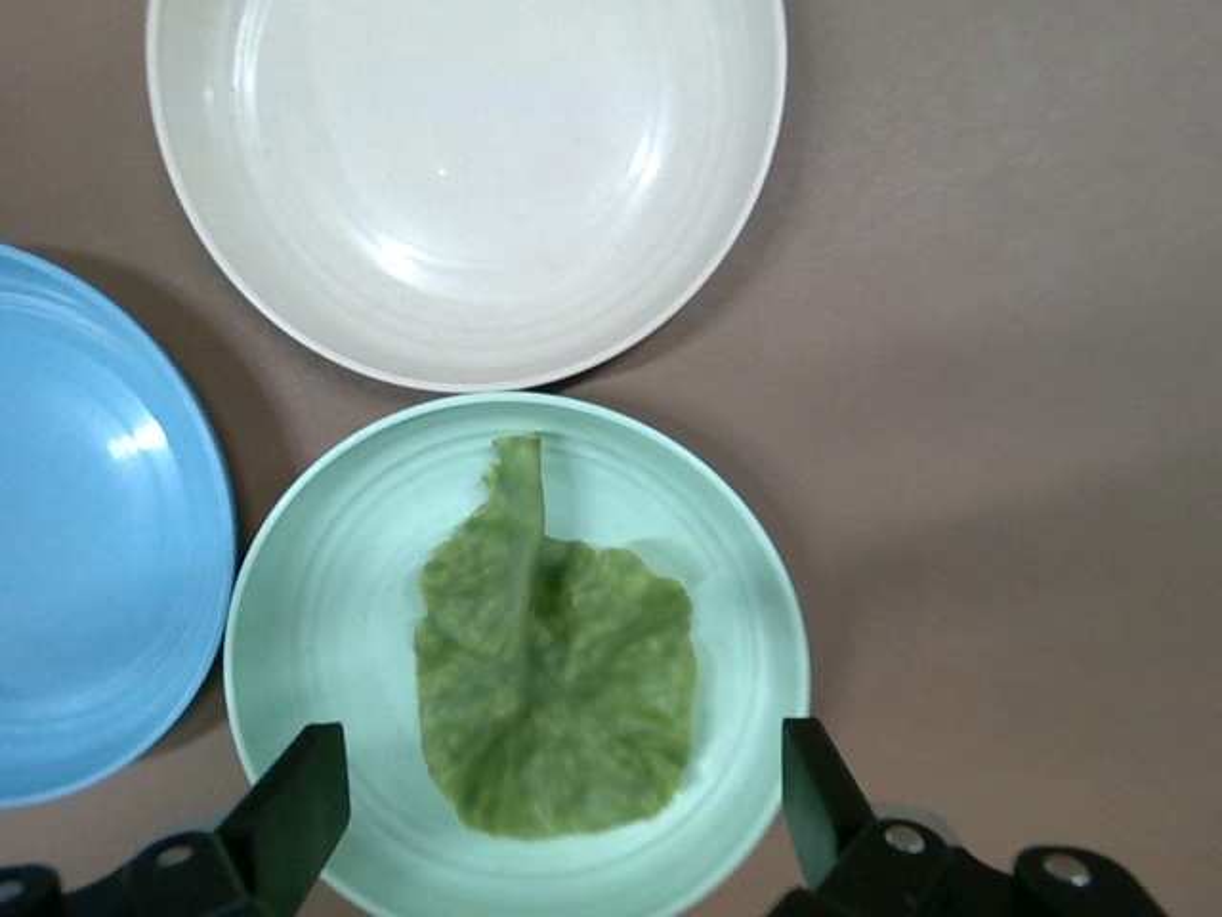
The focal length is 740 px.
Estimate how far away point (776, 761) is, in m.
0.248
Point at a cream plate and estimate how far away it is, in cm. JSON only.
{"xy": [468, 195], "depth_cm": 24.8}
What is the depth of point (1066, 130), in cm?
24.5
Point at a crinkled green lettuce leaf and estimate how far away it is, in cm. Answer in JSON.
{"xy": [554, 644], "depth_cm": 25.6}
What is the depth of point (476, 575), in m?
0.245
